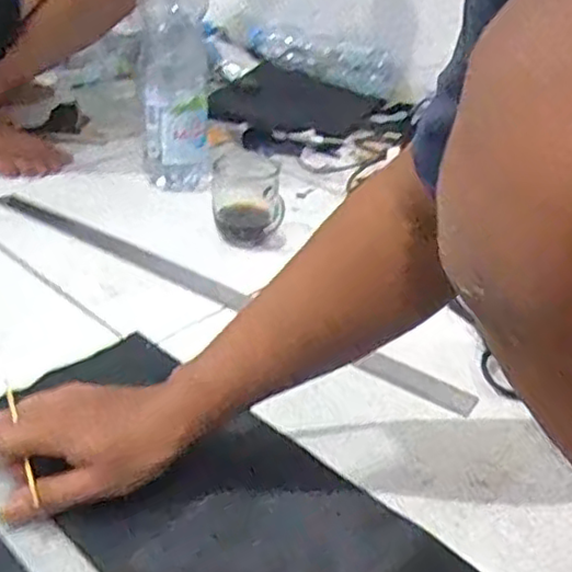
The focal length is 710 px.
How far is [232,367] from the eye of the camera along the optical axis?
0.465 m

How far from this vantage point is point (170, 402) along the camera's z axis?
46.8 centimetres

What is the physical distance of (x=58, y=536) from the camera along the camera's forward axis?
459mm

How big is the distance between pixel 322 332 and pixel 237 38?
3.944 feet

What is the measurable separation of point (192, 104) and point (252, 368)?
0.490 meters

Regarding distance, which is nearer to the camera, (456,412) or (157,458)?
(157,458)

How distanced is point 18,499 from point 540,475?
361 mm

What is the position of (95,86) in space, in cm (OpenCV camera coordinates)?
(-36.3, -38.2, 132.4)

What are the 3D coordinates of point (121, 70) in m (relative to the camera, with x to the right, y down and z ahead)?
(-0.319, -0.416, 1.341)

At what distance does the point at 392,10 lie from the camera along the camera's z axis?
3.989ft

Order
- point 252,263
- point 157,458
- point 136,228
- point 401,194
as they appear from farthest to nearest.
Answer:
1. point 252,263
2. point 136,228
3. point 157,458
4. point 401,194

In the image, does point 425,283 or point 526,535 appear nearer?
point 425,283

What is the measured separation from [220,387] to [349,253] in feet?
0.400

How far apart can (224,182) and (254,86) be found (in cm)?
54.6

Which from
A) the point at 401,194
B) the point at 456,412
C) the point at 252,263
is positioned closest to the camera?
the point at 401,194

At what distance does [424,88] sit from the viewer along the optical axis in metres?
1.246

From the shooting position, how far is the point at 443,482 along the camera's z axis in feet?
1.703

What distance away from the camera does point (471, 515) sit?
496 millimetres

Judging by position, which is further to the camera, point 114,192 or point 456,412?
point 114,192

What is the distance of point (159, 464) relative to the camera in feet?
1.536

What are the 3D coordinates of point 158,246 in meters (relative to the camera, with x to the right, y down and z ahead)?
(-0.166, -0.052, 0.913)

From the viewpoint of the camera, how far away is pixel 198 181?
3.028ft

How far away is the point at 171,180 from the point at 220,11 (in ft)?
2.123
